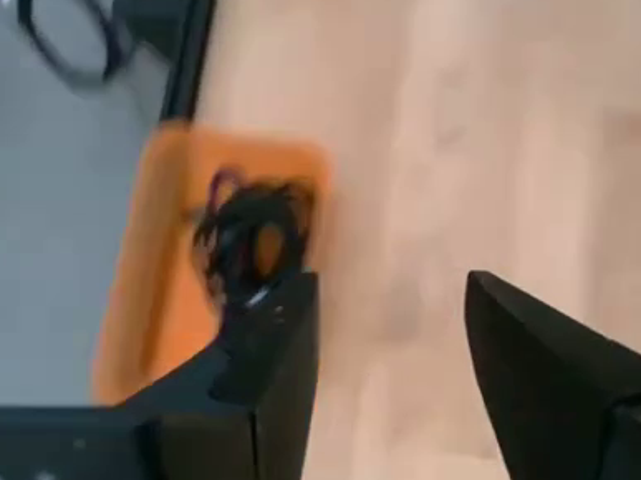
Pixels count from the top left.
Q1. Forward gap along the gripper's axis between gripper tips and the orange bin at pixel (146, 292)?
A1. Roughly 0.234m ahead of the tips.

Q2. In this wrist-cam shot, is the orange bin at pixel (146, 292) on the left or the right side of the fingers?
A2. Left!

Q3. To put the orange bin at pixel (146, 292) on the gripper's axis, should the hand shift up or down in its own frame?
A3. Move down.

